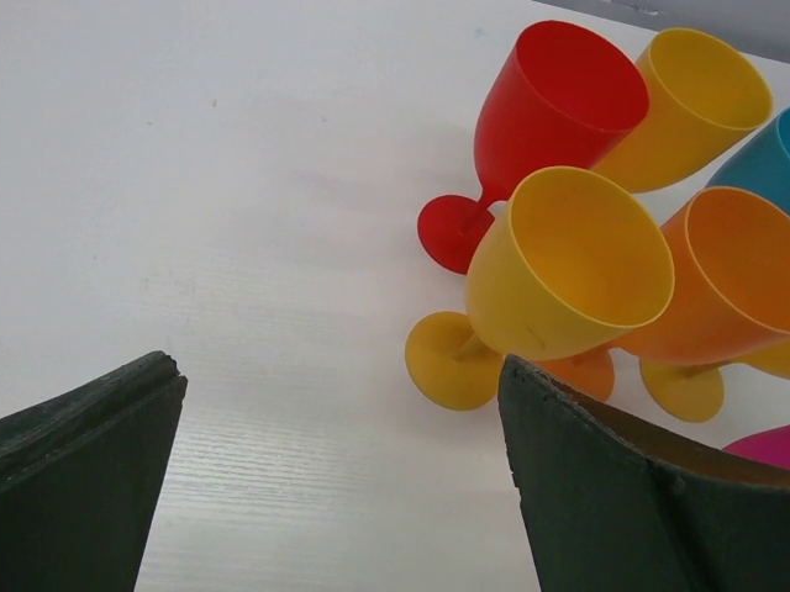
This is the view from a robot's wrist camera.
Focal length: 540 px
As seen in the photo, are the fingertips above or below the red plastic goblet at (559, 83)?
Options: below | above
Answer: below
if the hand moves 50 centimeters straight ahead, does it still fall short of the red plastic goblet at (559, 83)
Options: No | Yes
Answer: No
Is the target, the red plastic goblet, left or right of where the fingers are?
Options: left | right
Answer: right
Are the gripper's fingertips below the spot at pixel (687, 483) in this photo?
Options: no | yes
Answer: no
